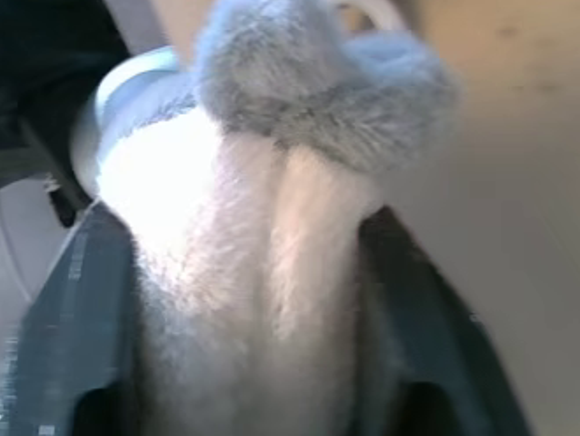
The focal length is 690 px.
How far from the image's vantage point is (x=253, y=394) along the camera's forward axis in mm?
101

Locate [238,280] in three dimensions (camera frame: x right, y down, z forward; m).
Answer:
(-0.008, 0.009, 0.100)

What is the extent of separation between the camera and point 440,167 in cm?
15.2

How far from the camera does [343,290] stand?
105 mm

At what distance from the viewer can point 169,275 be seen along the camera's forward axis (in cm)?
9.8

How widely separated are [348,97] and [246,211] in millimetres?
22

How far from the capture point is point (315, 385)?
104mm

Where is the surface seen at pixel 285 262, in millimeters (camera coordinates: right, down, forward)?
(-1, 6, 102)

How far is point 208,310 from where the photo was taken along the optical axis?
0.323 ft

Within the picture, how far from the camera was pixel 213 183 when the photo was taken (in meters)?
0.099

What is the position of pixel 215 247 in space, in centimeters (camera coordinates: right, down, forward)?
(-1.1, 0.4, 9.8)

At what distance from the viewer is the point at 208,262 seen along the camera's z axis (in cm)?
9.8

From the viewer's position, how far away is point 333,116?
100 millimetres
